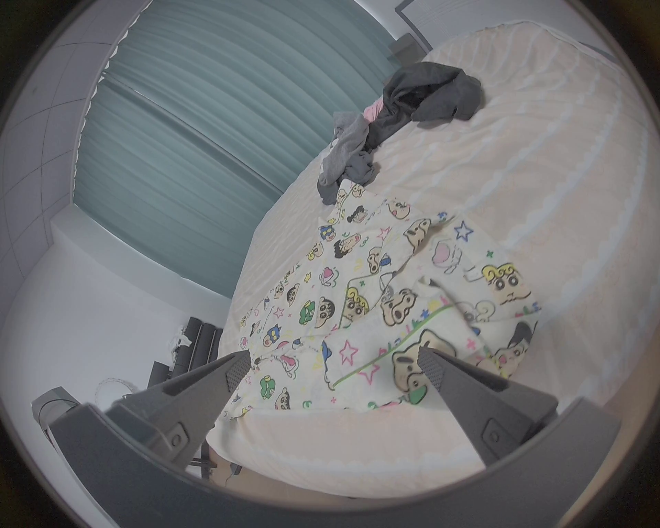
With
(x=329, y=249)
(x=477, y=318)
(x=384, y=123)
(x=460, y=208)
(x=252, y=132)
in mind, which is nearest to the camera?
(x=477, y=318)

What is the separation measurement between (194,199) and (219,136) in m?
0.626

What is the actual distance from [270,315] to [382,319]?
1.041 feet

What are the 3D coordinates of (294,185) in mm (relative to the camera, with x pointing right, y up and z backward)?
(-225, 512, -1086)

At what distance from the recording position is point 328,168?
0.405m

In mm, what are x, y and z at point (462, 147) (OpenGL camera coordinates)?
(217, 189, -214)

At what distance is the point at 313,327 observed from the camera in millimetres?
280

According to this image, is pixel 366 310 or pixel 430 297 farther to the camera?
pixel 366 310

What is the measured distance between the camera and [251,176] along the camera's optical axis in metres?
1.344

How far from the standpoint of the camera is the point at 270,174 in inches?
53.79

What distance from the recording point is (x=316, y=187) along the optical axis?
0.694 m

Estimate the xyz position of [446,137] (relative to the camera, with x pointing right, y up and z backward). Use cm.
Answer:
(21.9, 23.7, -25.0)

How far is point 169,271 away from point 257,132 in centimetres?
191.0

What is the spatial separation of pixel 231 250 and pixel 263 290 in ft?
4.989

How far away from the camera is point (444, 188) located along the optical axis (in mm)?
217

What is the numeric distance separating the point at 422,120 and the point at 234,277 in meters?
2.278

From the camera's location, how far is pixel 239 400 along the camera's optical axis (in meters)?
0.300

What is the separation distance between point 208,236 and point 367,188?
1.840 m

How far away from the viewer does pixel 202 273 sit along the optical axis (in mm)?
1885

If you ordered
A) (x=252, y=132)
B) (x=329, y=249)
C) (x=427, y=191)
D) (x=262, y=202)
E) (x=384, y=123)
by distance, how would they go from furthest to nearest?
(x=262, y=202)
(x=252, y=132)
(x=384, y=123)
(x=329, y=249)
(x=427, y=191)

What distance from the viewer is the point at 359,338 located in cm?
17.4

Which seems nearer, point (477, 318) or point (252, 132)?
point (477, 318)
